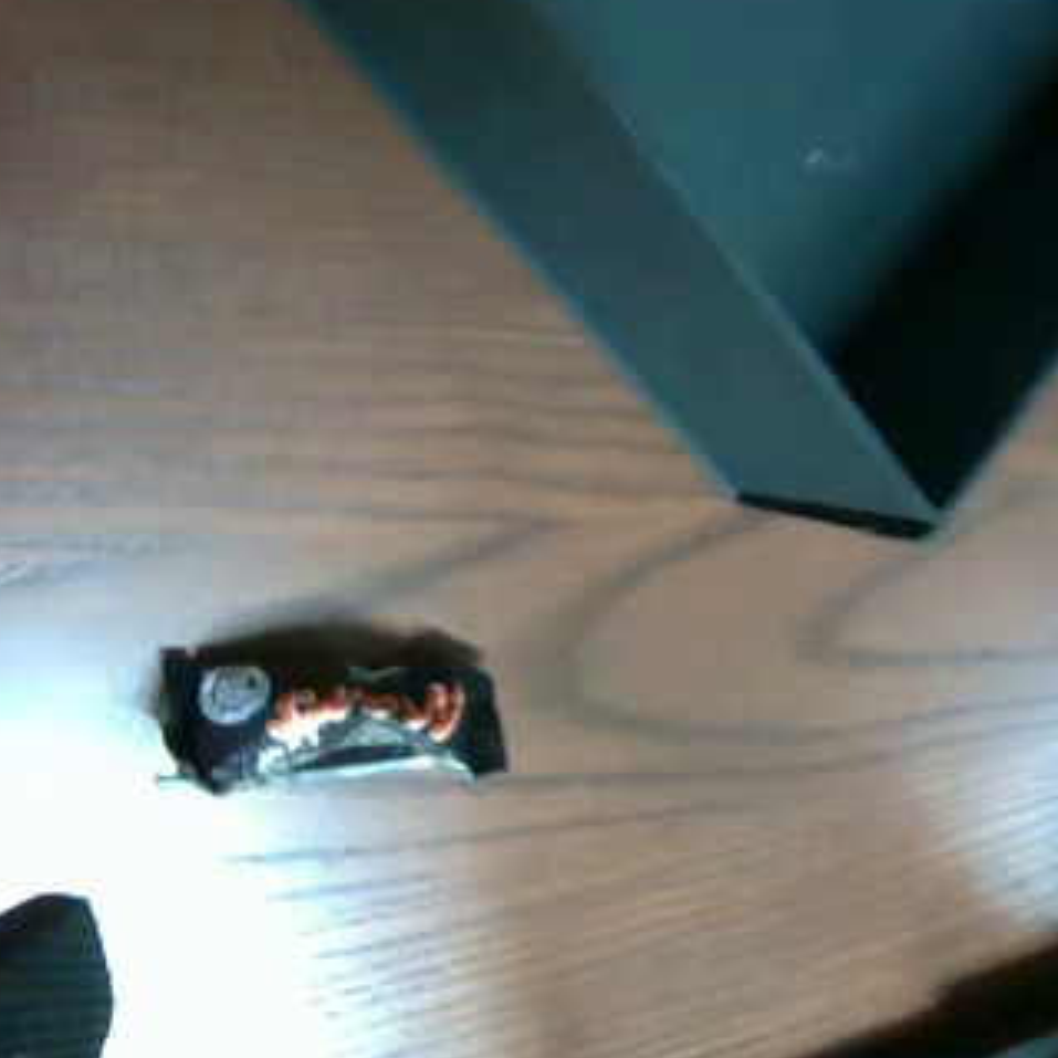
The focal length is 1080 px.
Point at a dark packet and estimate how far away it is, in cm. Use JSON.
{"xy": [276, 718], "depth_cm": 24.3}
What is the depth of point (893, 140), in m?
0.321
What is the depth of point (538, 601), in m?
0.296
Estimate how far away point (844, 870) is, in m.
0.372
